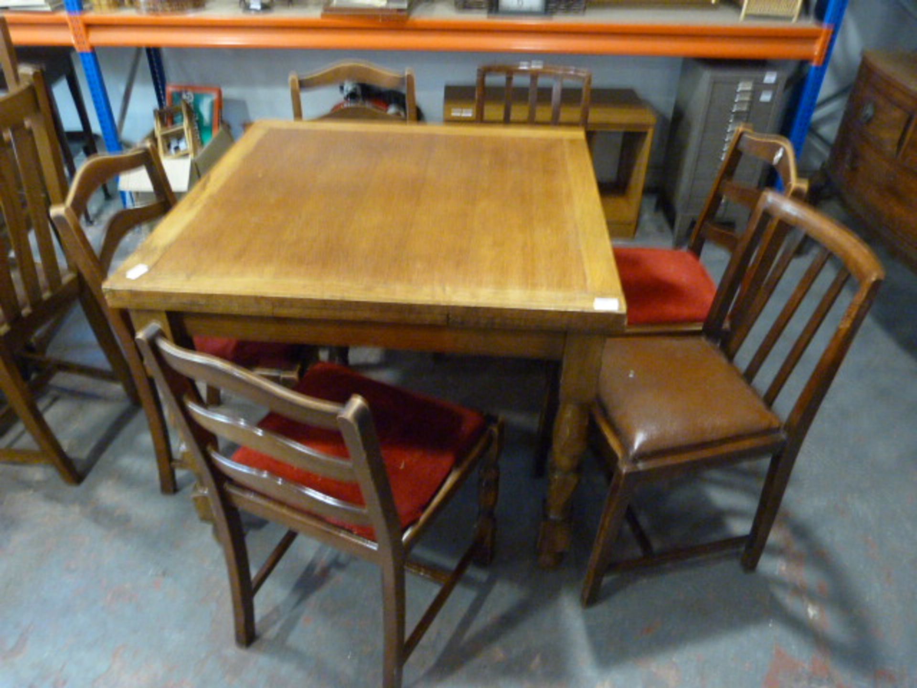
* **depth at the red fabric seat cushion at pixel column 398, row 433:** 165.6 cm.
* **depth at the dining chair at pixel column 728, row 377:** 178.9 cm.
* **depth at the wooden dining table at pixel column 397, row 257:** 161.8 cm.
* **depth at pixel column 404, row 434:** 165.5 cm.
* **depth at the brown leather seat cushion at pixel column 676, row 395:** 172.3 cm.
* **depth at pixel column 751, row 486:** 212.3 cm.
